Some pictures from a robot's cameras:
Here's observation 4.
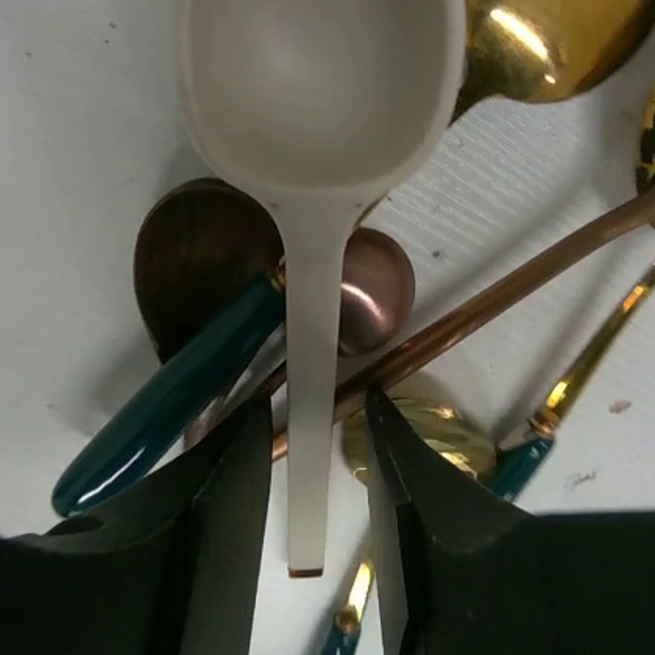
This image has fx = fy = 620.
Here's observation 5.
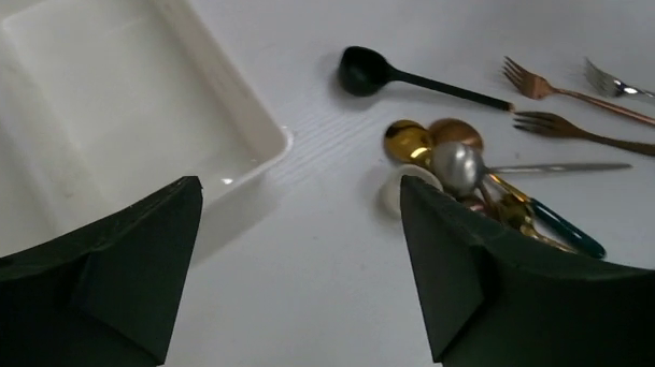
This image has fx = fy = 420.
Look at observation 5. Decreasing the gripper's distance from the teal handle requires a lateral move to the right.
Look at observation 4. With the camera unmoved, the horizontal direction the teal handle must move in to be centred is right.
